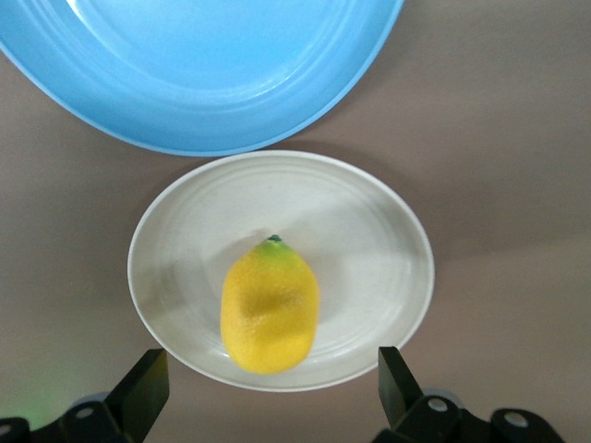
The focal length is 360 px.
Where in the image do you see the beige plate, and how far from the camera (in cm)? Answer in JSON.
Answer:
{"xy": [388, 231], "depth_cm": 22.0}

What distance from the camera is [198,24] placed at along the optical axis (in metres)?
0.171

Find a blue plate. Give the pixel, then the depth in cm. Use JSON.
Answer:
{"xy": [203, 65], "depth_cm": 18.0}

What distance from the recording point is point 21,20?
0.162 metres

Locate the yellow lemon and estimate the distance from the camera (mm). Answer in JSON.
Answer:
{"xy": [270, 309], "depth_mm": 198}

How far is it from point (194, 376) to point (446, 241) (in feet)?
0.760

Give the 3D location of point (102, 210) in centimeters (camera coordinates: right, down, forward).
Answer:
(-12.9, -0.8, 23.3)

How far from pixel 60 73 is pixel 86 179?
0.070 m

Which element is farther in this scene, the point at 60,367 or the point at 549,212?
the point at 60,367

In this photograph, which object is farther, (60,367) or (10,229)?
(60,367)

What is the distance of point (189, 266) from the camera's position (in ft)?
0.785

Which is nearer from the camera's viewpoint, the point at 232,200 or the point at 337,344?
the point at 232,200

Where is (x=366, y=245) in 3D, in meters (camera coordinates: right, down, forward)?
(0.044, 0.015, 0.228)

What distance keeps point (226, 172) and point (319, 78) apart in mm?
71

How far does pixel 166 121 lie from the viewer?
0.616ft

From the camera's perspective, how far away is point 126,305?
0.269 metres

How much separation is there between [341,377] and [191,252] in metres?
0.146

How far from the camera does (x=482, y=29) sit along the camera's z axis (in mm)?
184

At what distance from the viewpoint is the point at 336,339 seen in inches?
10.61

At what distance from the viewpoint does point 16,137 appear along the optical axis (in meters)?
0.208
